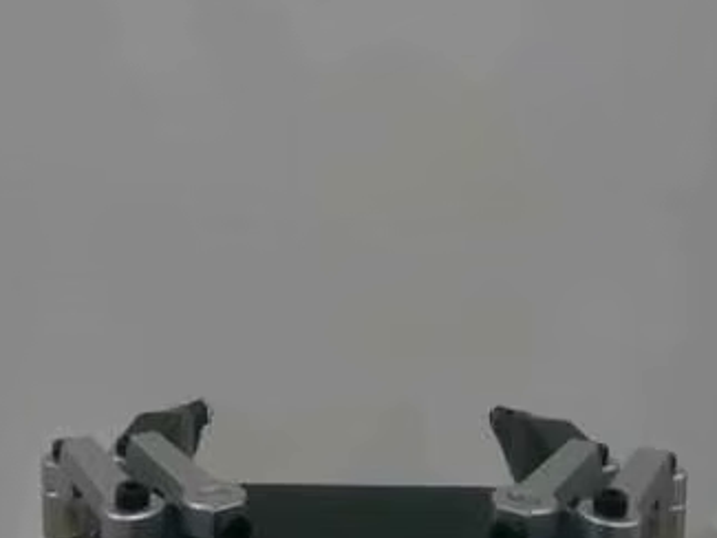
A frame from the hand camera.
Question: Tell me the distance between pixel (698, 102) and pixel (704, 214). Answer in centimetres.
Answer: 9.8cm

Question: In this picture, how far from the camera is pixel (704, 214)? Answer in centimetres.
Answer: 65.0cm

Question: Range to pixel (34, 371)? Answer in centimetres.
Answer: 72.2cm

